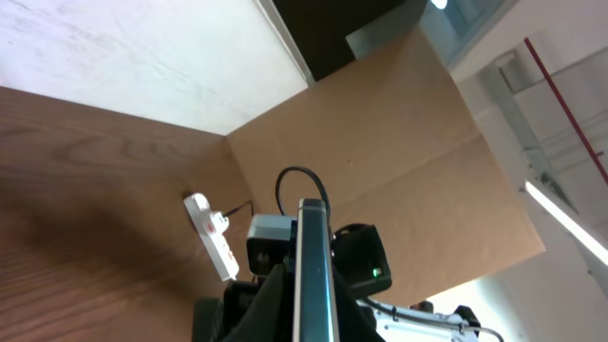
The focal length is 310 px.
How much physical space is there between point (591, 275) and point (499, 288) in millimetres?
775

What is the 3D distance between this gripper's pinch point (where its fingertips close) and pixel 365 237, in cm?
23.5

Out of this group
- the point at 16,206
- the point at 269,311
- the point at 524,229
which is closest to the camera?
the point at 269,311

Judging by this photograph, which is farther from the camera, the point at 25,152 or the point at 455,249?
the point at 455,249

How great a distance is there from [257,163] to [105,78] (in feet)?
2.09

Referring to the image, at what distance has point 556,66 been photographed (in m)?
2.46

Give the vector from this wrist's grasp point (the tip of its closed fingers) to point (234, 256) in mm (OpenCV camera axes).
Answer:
(-186, 185, 700)

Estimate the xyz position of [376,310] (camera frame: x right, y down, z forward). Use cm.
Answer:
(8.4, 16.6, 36.7)

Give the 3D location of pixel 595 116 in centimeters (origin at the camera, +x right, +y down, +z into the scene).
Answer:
(237.0, -45.0, 251.0)

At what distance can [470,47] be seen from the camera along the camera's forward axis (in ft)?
7.06

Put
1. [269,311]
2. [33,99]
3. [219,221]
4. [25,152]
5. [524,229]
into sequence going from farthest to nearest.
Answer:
[524,229]
[219,221]
[33,99]
[25,152]
[269,311]

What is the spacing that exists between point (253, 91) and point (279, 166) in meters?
0.31

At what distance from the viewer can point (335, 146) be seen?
41.42 inches

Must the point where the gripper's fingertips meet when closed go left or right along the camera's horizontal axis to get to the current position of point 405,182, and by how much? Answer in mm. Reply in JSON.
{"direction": "right", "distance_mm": 323}

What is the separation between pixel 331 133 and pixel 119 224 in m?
0.71

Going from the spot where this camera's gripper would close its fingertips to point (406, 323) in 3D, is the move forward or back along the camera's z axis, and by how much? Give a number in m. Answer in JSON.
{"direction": "forward", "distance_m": 0.271}

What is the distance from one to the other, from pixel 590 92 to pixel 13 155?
3.49 m

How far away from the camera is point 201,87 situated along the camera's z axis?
70.7cm

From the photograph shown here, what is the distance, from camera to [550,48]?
2456mm

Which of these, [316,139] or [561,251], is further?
[561,251]

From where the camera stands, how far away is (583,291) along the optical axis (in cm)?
279.6

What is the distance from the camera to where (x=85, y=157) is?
1.636 ft

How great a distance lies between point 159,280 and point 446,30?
3.29 m

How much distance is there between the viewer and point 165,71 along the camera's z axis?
578 mm

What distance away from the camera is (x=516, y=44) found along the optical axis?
237.3 centimetres

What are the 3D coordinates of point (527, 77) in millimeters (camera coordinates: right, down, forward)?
(1914, -811, 2643)
